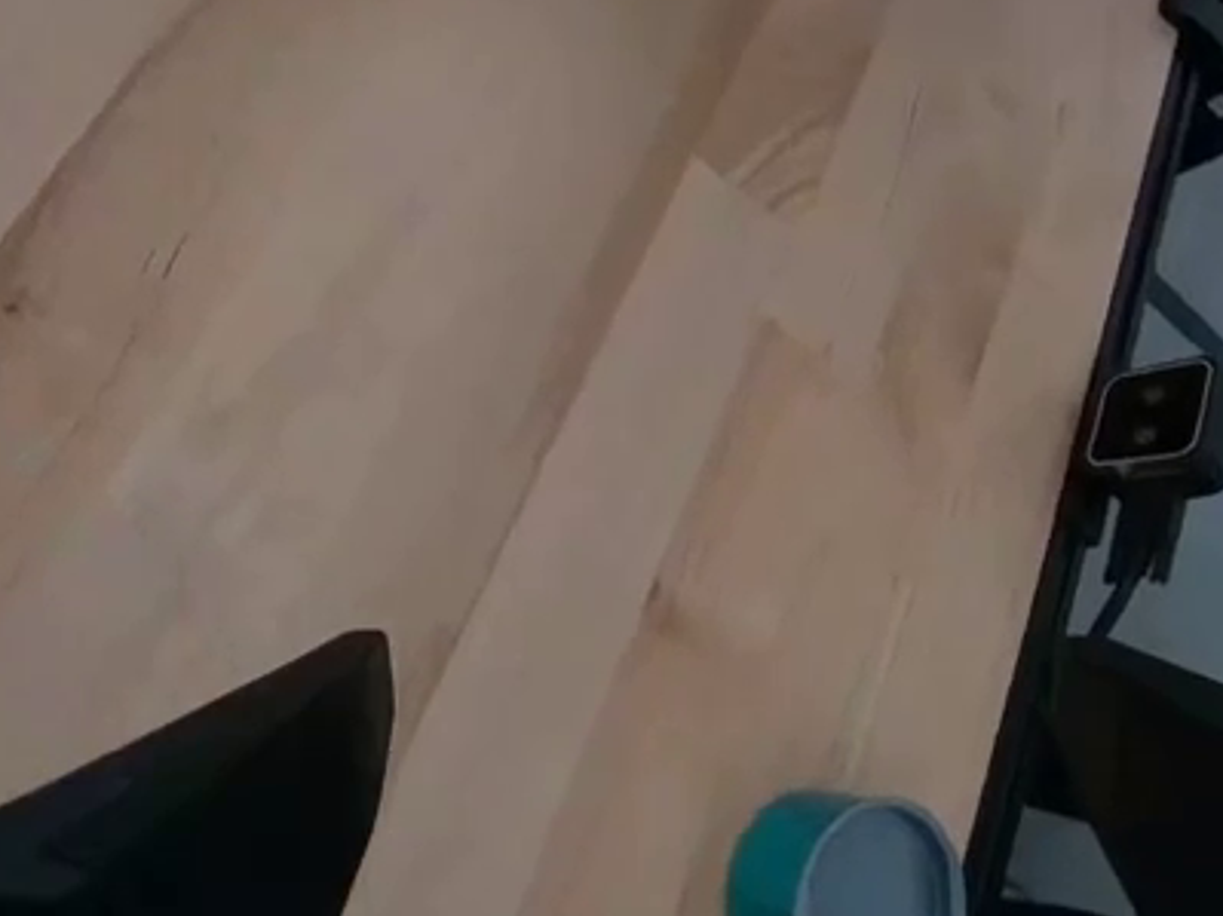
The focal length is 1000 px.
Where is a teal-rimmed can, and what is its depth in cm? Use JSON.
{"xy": [844, 886], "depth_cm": 28.3}
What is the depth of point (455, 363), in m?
0.274
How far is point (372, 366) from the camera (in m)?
0.262
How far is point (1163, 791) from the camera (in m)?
0.088
